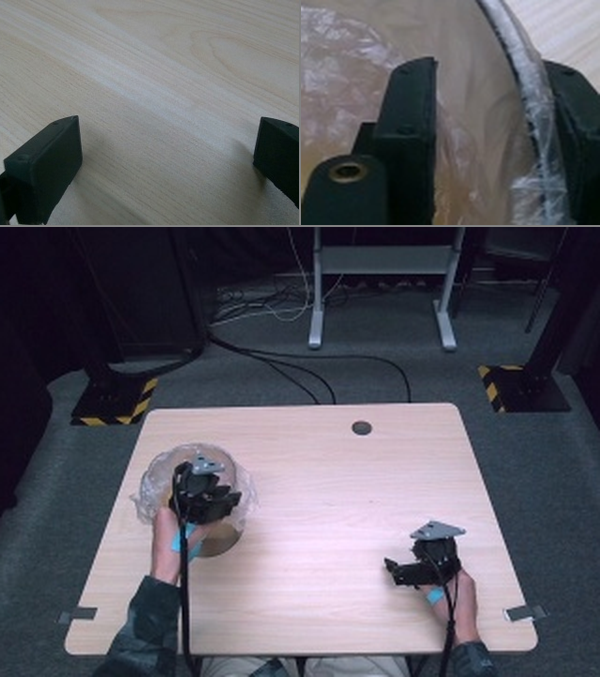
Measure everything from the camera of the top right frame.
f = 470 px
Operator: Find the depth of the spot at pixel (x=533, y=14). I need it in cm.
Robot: Estimated at 27.1 cm.
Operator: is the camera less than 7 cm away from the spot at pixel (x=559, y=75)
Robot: nope
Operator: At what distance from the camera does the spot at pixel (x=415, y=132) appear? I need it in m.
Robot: Around 0.077 m.
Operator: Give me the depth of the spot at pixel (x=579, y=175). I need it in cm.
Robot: Looks like 7.7 cm.
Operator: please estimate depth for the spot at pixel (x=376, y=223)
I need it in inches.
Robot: The camera is 2.4 in from the spot at pixel (x=376, y=223).
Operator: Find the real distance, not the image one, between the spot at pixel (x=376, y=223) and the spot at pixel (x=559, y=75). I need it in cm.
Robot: Close to 5.1 cm.
